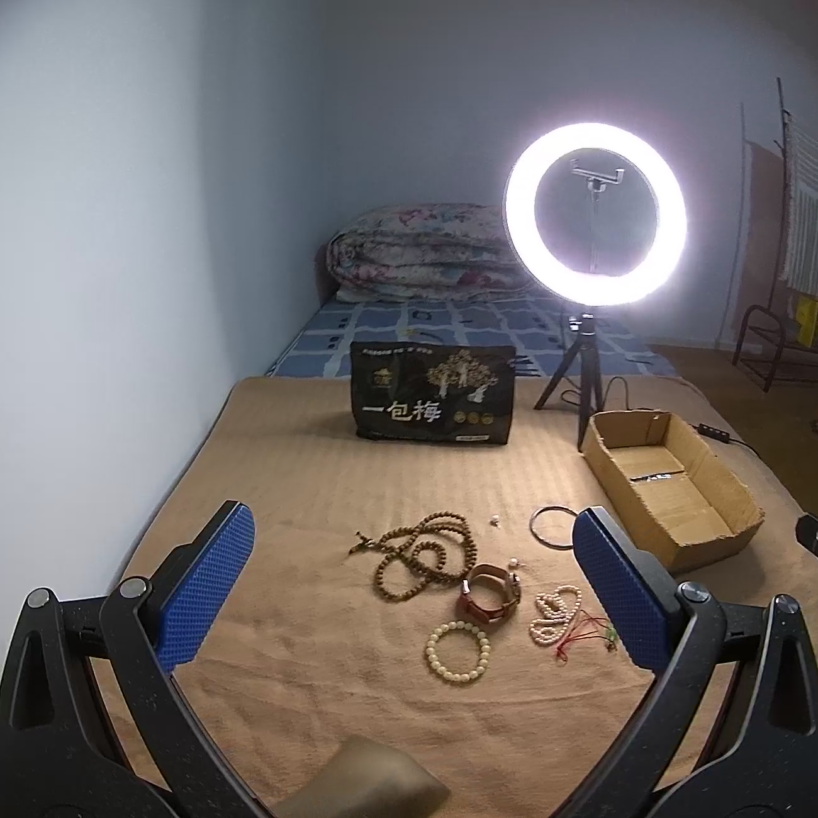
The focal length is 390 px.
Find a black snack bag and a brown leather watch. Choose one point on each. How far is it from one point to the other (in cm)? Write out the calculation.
Black snack bag: pixel (433, 393), depth ≈ 55.1 cm
Brown leather watch: pixel (510, 583), depth ≈ 33.8 cm
Difference across the image ≈ 19.8 cm
Depth difference = 55.1 − 33.8 = 21.3 cm
Total distance = √(difference across the image² + depth difference²) = √(19.8² + 21.3²) = 29.1 cm
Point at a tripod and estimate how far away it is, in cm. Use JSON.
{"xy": [591, 384], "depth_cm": 54.3}
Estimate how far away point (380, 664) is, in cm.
28.0
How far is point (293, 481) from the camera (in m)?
0.492
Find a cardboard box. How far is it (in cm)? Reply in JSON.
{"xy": [682, 506], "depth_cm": 41.1}
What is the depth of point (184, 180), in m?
0.453
